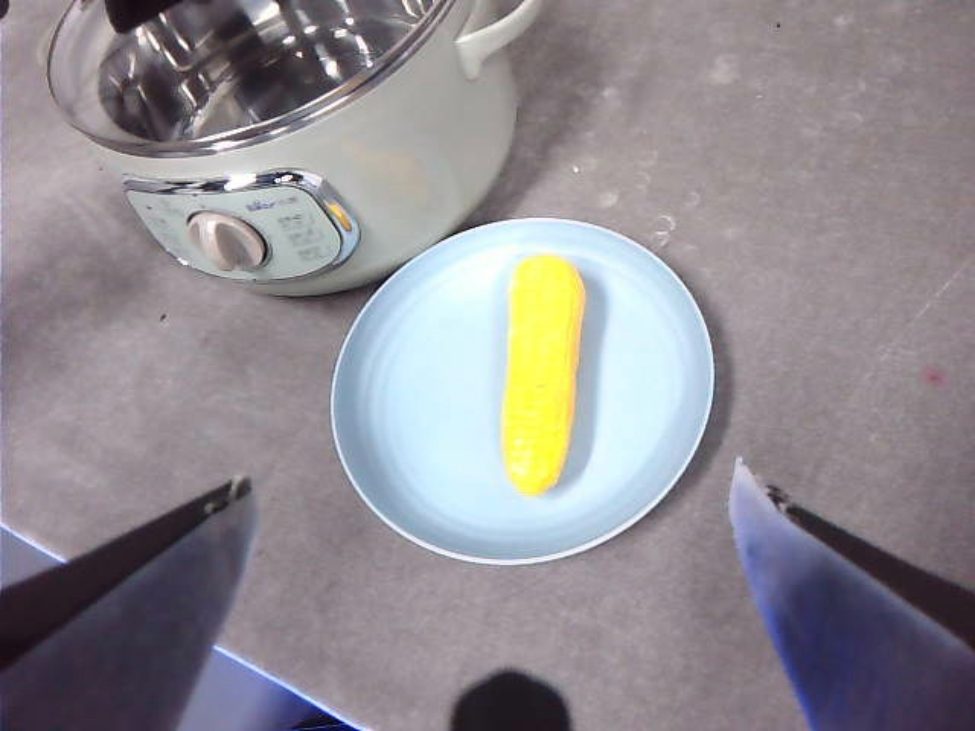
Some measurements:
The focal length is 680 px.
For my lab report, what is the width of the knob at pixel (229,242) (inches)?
1.5 in
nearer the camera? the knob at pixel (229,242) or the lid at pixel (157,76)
the knob
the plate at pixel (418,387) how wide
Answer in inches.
7.8 in
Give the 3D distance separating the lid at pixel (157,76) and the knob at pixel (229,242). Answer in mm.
160 mm
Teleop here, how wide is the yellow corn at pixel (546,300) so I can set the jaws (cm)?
3.4 cm
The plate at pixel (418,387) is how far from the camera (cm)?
38.4 cm
